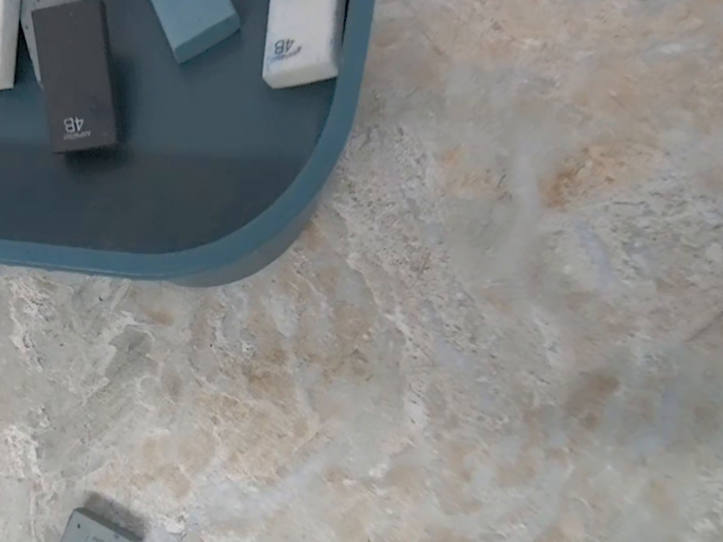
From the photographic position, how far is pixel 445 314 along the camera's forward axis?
0.226m

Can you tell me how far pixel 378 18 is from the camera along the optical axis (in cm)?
24.9

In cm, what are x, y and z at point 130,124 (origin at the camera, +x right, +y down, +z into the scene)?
(-8.4, -5.0, 23.7)

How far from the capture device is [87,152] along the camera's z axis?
23.5 cm

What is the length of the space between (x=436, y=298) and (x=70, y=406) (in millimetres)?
128

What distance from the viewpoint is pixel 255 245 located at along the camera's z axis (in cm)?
16.3

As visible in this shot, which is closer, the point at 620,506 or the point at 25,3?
the point at 620,506

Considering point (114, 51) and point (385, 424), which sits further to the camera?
point (114, 51)

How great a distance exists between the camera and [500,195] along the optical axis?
0.235 m

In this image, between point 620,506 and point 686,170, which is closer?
point 620,506

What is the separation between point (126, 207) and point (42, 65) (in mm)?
53

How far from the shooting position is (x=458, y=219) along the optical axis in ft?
0.765

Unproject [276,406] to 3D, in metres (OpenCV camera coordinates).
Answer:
(-0.029, 0.042, 0.219)

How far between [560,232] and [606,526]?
84mm

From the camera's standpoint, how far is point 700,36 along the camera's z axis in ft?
0.809

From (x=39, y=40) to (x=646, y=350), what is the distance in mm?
215

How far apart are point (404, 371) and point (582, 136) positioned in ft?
0.289

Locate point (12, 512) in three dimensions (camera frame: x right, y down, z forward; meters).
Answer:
(-0.122, 0.078, 0.208)

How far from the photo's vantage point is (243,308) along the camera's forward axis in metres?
0.226

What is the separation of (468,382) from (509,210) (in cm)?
5.3

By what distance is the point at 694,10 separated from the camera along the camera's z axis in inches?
9.78
